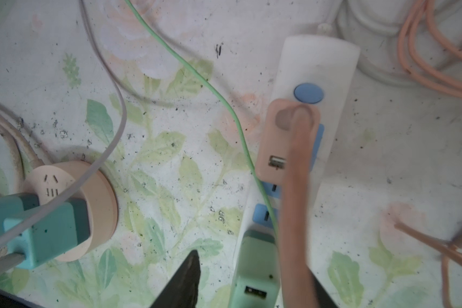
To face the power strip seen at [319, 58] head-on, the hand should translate 53 mm to the right and 88 mm up.
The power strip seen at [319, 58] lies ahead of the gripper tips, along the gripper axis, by 73 mm.
